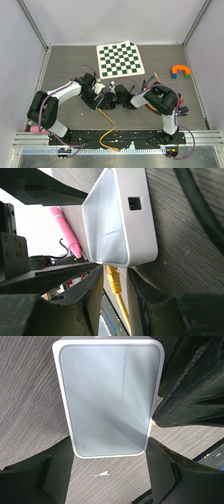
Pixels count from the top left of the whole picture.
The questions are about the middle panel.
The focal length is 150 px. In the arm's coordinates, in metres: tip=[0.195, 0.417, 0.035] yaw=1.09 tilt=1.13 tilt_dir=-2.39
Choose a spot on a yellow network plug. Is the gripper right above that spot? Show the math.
Yellow network plug: at (112, 274)
Spot straight below the gripper: (113, 269)
Error right in the picture ≈ 0.001 m
Error up in the picture ≈ -0.005 m
Picture right, in the arm's axes = (cos(yaw), sin(yaw)) = (cos(1.09), sin(1.09)) = (0.462, 0.887)
Picture up, in the arm's axes = (-sin(yaw), cos(yaw)) = (-0.887, 0.462)
Move = error right × picture right + error up × picture up = 0.001 × (0.462, 0.887) + (-0.005) × (-0.887, 0.462) = (0.005, -0.001) m
New position = tip + move = (0.195, 0.417) + (0.005, -0.001) = (0.200, 0.416) m
Length of the move = √(0.005² + (-0.001)²) = 0.005 m
Lined up (within 0.02 m)? 0.005 < 0.02, so yes
